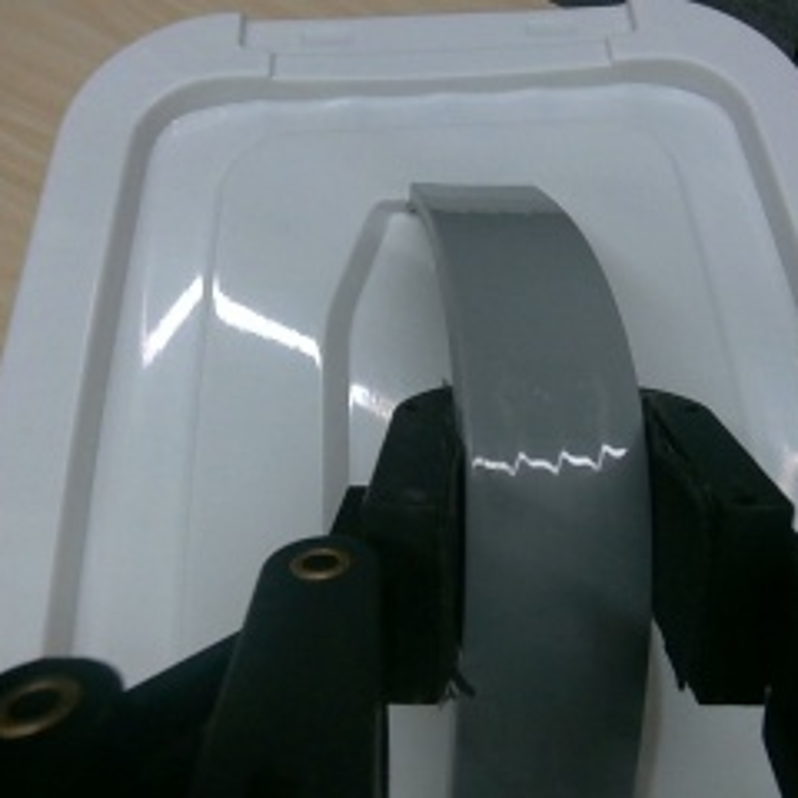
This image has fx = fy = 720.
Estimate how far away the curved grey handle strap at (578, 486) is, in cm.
8.8
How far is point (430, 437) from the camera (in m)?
0.089
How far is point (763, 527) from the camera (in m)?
0.073
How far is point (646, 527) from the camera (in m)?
0.087
